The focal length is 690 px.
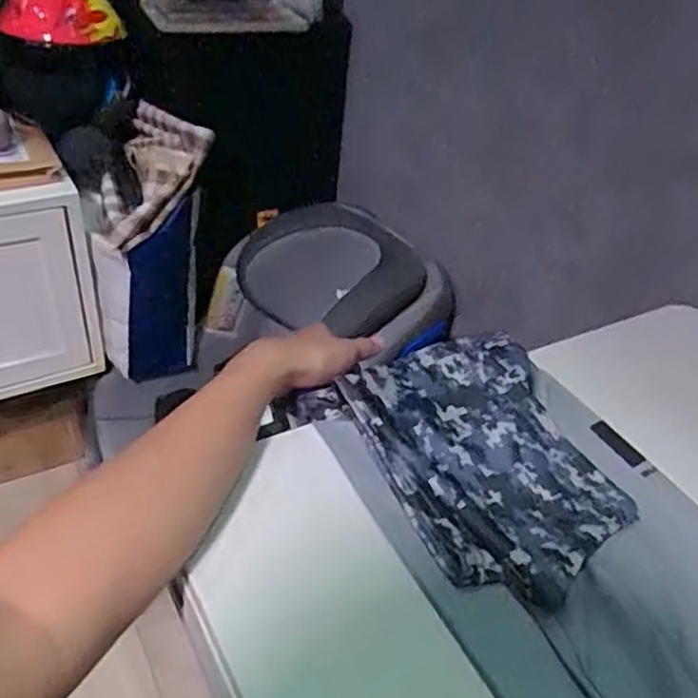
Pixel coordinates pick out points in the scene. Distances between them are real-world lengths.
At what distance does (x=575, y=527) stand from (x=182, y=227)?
862 mm

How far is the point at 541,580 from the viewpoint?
16.82 inches

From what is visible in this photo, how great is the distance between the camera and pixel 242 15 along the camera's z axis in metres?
1.10

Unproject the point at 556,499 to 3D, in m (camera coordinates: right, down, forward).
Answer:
(0.146, 0.106, 0.488)

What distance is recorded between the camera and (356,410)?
533 millimetres

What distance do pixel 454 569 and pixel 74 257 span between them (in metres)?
0.86

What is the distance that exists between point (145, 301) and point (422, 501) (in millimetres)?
875

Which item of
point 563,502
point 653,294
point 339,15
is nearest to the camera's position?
point 563,502

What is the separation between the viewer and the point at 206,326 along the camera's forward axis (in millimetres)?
1304

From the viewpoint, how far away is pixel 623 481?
512 millimetres

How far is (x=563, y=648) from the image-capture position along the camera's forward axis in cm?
40.8

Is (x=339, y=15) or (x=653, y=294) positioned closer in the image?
(x=653, y=294)

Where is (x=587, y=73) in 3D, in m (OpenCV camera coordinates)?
(0.307, -0.355, 0.896)

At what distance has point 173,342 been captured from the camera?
130.4cm

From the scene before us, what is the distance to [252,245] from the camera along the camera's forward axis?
127.2 centimetres

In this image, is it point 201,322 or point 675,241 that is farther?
point 201,322

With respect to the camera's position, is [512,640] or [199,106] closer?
[512,640]

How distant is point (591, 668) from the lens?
40.0 cm

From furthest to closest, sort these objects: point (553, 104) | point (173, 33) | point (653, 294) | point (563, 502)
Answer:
point (173, 33) → point (553, 104) → point (653, 294) → point (563, 502)

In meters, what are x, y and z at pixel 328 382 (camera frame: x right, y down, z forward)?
(-0.017, 0.028, 0.566)

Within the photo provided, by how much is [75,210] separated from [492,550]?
873mm

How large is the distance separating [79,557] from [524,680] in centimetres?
25.8
